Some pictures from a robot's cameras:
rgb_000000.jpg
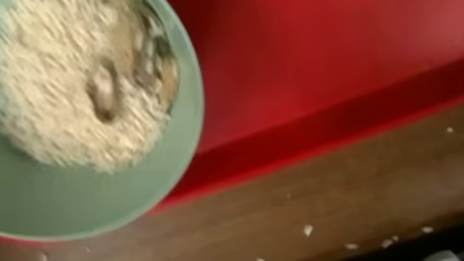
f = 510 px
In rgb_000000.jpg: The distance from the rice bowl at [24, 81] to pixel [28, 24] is 0.025 metres.
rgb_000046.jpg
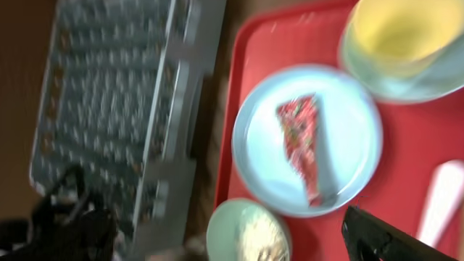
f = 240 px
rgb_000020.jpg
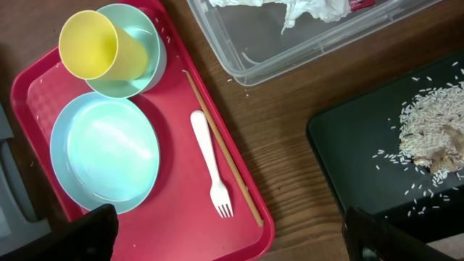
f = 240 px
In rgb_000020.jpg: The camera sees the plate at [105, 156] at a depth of 0.366 metres.
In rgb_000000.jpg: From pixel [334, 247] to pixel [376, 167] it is 0.056 metres.
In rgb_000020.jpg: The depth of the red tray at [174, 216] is 0.355 metres.
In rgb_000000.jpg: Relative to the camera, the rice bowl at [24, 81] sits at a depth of 0.209 metres.
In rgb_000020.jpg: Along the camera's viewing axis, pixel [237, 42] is 0.317 metres out.
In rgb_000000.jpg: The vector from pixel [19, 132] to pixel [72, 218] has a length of 0.047 metres.
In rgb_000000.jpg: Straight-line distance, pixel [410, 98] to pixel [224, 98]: 0.087 metres.
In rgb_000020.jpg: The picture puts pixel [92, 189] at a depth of 0.372 metres.
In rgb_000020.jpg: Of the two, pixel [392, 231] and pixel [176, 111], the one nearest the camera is pixel [392, 231].
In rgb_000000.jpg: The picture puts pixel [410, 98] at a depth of 0.236 metres.
